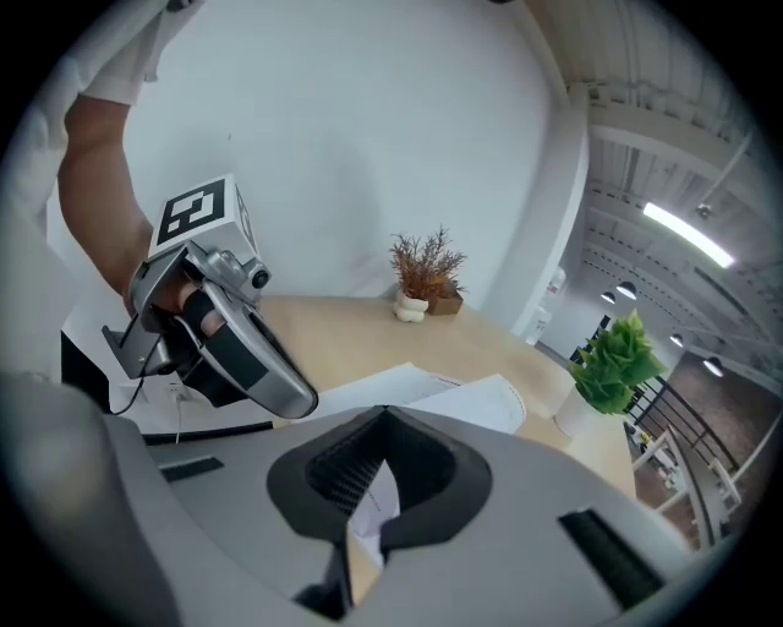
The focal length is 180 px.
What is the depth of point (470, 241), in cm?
84.9
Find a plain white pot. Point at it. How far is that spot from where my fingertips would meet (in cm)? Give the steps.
Where the fingertips would meet: at (377, 402), depth ≈ 10.7 cm
Plain white pot: at (409, 310), depth ≈ 55.4 cm
Ahead = object depth − fingertip depth = 55.4 − 10.7 = 44.7 cm
Right of the fingertips ≈ 6.8 cm
Down from the fingertips ≈ -6.7 cm
Distance = √(ahead² + right² + down²) = √(44.7² + 6.8² + (-6.7)²) = 45.7 cm
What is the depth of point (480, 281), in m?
1.087
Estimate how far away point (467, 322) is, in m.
0.743
